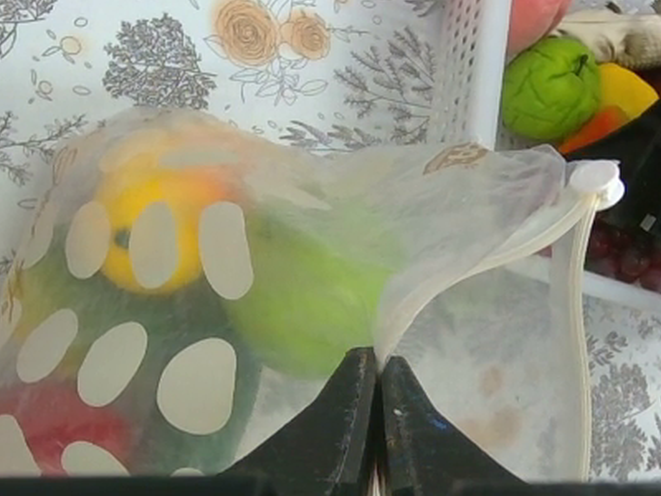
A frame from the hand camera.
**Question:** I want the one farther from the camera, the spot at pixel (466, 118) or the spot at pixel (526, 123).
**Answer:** The spot at pixel (526, 123).

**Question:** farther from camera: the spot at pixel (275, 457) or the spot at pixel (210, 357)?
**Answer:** The spot at pixel (210, 357).

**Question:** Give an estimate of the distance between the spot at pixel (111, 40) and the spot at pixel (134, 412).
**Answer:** 23.1 cm.

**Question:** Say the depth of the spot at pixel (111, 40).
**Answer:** 35.3 cm.

